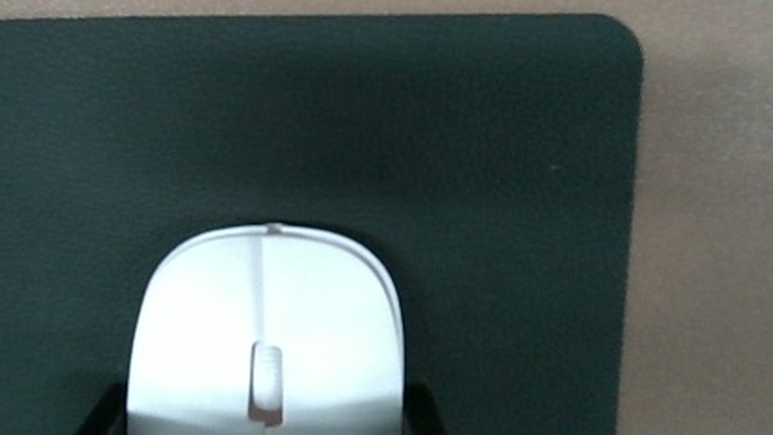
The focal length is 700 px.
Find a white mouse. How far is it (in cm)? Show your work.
Pixel: (263, 396)
Edge pixels: (127, 413), (401, 416)
Apparent size = √((401 − 127)² + (416 − 413)²) = 274 px
Physical size ≈ 5.5 cm
Depth = focal length × physical size ÷ apparent size = 700 × 5.5 ÷ 274 = 14.1 cm
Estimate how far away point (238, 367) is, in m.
0.140
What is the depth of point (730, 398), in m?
0.161
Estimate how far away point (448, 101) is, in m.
0.151
